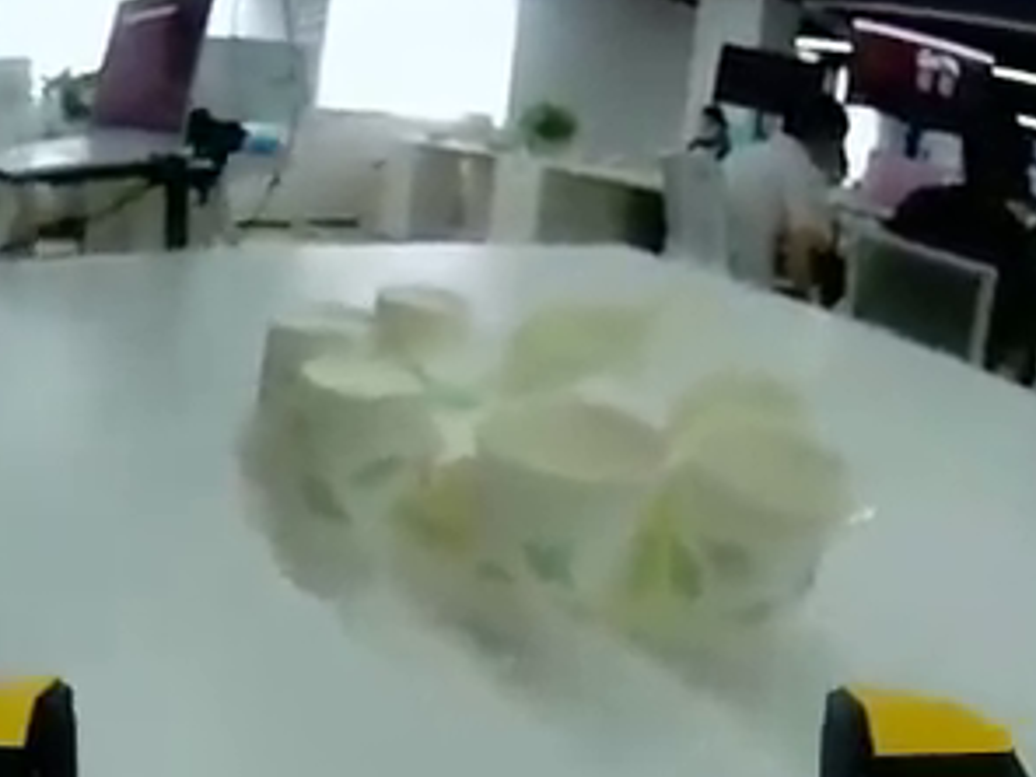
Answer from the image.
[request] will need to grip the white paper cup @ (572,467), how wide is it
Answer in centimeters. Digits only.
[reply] 5.9
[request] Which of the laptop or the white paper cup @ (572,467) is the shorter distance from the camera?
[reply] white paper cup
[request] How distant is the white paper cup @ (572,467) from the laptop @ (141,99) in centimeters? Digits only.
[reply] 96.9
